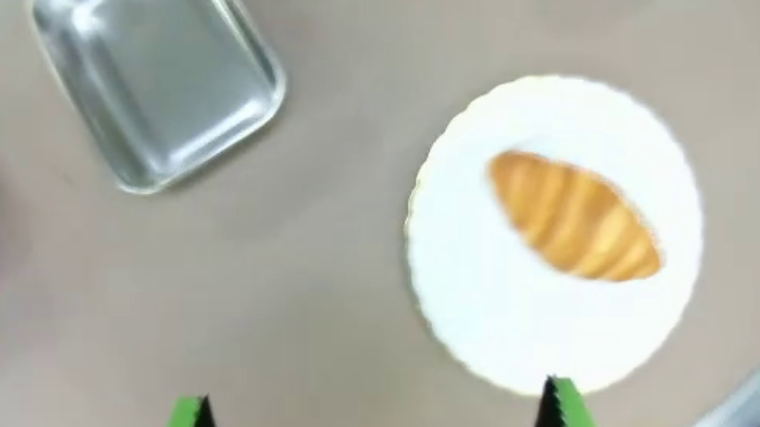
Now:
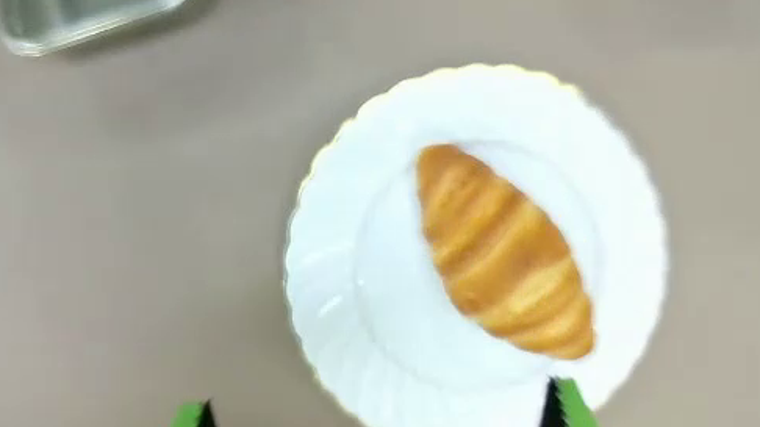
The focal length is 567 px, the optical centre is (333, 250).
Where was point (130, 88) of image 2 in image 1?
[237, 197]
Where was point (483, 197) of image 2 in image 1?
[548, 179]
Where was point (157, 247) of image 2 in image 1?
[306, 317]
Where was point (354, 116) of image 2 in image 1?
[426, 158]
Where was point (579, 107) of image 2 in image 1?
[586, 86]
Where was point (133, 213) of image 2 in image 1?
[277, 297]
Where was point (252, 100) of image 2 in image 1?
[343, 173]
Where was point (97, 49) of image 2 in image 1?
[195, 174]
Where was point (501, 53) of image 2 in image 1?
[514, 68]
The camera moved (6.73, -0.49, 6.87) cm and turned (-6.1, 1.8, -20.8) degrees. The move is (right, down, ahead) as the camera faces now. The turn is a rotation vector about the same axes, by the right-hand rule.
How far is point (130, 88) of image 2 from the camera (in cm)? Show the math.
Same point in image 1: (237, 197)
Lens distortion: too large to triangulate
Depth by eye ≈ 31.6 cm
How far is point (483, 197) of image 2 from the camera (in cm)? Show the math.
Same point in image 1: (548, 179)
Lens distortion: too large to triangulate
Depth by eye ≈ 28.3 cm
